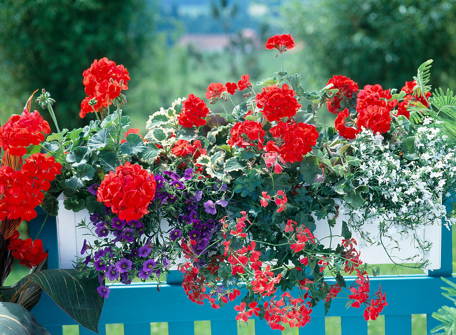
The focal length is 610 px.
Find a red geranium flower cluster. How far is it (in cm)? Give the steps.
Position in the image: (103, 83)
Endpoints: (80, 116), (120, 64)
Apparent span = √((120 − 80)² + (116 − 64)²) = 66 px
True span ≈ 14.0 cm
Depth = focal length × true span / apparent span = 610 × 14.0 / 66 = 129.4 cm
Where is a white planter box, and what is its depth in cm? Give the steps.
Position in the image: (368, 255)
Endpoints: (59, 233), (439, 246)
Apparent span = √((439 − 59)² + (246 − 233)²) = 380 px
True span ≈ 80.3 cm
Depth = focal length × true span / apparent span = 610 × 80.3 / 380 = 128.9 cm
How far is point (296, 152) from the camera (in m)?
1.16
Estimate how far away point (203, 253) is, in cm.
123.1
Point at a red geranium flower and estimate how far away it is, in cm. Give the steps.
Position in the image: (277, 102)
Endpoints: (255, 99), (301, 105)
Apparent span = √((301 − 255)² + (105 − 99)²) = 46 px
True span ≈ 9.0 cm
Depth = focal length × true span / apparent span = 610 × 9.0 / 46 = 119.3 cm
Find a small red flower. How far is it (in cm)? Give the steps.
Position in the image: (280, 42)
Endpoints: (265, 44), (293, 41)
Apparent span = √((293 − 265)² + (44 − 41)²) = 28 px
True span ≈ 6.3 cm
Depth = focal length × true span / apparent span = 610 × 6.3 / 28 = 137.2 cm
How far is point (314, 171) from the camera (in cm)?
119.7
